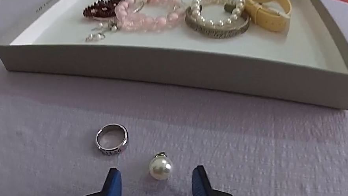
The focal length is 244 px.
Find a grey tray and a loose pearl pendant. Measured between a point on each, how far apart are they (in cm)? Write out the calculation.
Grey tray: at (177, 71), depth ≈ 16.7 cm
Loose pearl pendant: at (159, 166), depth ≈ 13.1 cm
Difference across the image ≈ 5.9 cm
Depth difference = 16.7 - 13.1 = 3.6 cm
Straight-line distance = sqrt(difference across the image^2 + depth difference^2) = sqrt(5.9^2 + 3.6^2) = 6.9 cm
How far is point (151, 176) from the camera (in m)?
0.136
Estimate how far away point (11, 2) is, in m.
0.399
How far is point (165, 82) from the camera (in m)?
0.179
